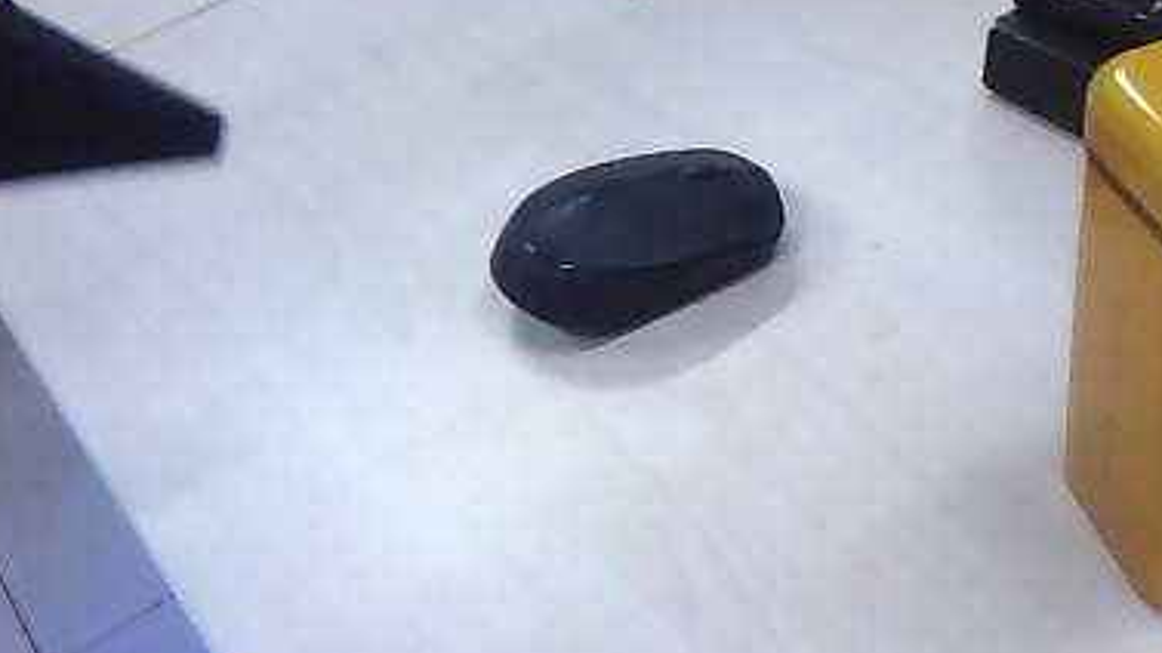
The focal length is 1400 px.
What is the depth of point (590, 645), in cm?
36.7
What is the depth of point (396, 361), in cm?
45.6
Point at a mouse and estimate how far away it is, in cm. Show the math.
Pixel: (630, 235)
Endpoints: (509, 297), (763, 170)
Size in the image = sqrt((763 - 509)**2 + (297 - 170)**2) = 284 px
True size ~ 9.5 cm
Depth = focal length * true size / size in the image = 1400 * 9.5 / 284 = 46.8 cm
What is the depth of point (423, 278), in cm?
48.5
